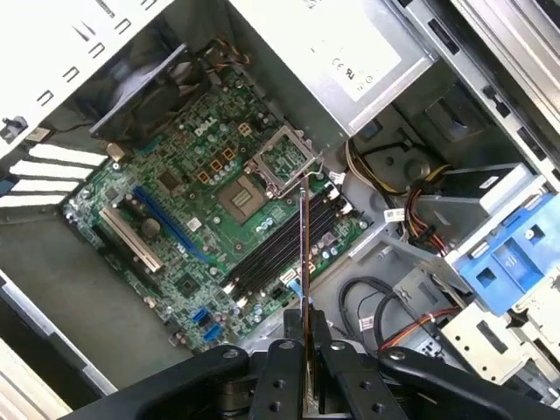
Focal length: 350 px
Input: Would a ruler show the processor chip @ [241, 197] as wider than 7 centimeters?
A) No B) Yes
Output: A
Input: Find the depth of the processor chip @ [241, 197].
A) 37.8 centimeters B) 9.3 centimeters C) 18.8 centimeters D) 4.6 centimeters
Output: A
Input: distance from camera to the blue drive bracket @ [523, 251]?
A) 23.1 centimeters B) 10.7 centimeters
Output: A
